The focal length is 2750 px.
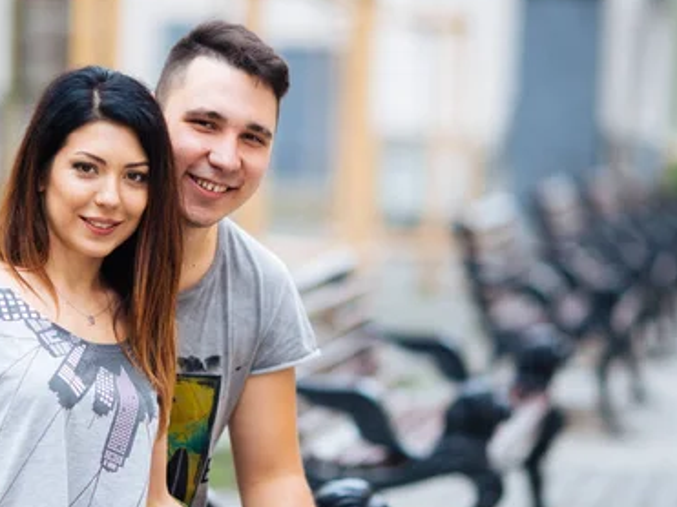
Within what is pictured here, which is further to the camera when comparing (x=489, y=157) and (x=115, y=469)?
(x=489, y=157)

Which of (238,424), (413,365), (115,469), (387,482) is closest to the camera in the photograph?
(115,469)

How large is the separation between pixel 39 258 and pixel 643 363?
13.6 metres

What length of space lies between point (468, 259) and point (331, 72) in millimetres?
20422

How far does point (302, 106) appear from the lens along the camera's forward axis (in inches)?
1363

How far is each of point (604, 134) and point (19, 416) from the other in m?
30.3

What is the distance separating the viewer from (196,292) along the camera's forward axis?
5.06 meters

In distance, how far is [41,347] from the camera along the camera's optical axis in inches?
171

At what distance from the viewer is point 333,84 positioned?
34369mm

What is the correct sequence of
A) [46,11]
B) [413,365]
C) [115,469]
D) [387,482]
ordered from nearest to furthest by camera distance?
[115,469] < [387,482] < [413,365] < [46,11]

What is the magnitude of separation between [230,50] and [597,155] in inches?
1159

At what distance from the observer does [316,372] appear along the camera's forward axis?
8989mm

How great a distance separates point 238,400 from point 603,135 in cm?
2922

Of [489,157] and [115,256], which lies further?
[489,157]

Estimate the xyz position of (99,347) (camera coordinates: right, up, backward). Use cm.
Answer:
(-39, -15, -450)

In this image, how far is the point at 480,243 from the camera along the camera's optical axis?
14.6 meters

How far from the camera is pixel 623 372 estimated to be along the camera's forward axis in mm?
17070

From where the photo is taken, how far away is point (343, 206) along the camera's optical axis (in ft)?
60.6

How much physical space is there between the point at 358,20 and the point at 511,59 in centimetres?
1560

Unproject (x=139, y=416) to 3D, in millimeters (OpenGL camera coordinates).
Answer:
(-324, -266, -4476)

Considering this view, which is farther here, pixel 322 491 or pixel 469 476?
pixel 469 476

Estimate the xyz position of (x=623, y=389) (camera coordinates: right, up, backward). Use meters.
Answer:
(1.66, -0.79, -16.13)

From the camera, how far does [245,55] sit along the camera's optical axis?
4.96m
